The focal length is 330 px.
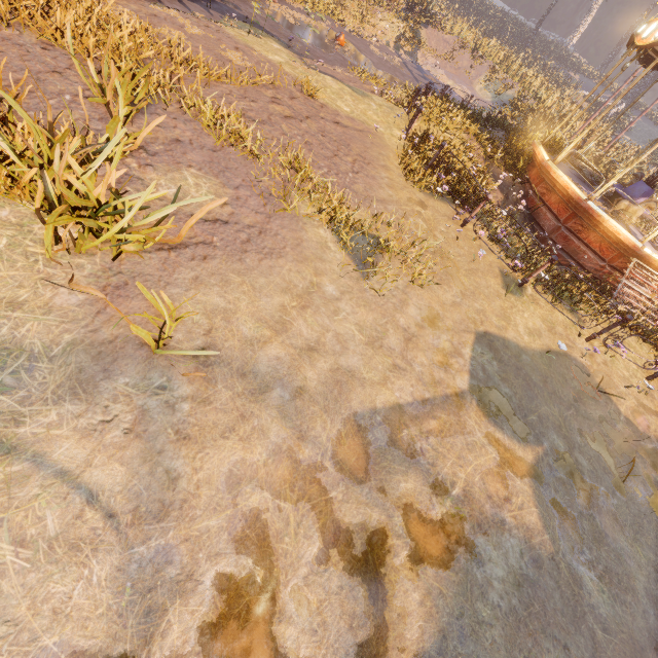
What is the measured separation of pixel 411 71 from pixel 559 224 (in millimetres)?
14436

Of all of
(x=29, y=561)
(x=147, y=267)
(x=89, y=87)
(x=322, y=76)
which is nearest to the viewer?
(x=29, y=561)

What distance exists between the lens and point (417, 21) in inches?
868

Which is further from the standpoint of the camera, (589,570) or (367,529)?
(589,570)

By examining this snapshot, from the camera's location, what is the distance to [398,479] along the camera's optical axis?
372cm

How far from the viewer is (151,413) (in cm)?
293

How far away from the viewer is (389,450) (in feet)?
12.7

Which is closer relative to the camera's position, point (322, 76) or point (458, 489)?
point (458, 489)

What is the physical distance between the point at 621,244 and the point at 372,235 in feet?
28.8

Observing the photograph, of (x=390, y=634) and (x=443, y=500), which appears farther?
(x=443, y=500)

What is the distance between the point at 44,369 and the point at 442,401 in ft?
14.7

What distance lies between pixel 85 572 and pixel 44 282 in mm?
2531

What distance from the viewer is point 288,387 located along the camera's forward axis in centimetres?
377

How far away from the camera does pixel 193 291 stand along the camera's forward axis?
3844mm

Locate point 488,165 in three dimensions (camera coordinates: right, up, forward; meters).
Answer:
(5.78, 5.93, 11.89)

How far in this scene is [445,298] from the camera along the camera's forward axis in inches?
244

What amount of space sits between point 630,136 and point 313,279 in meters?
49.1

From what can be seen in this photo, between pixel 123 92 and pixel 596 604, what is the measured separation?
9.13 m

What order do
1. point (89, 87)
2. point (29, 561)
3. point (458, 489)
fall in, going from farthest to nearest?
1. point (89, 87)
2. point (458, 489)
3. point (29, 561)

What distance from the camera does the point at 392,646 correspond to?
2848mm

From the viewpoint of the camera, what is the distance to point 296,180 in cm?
577

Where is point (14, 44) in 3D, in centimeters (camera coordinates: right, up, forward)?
(-466, 422, 488)

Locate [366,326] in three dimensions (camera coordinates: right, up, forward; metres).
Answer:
(0.55, 0.04, 4.82)
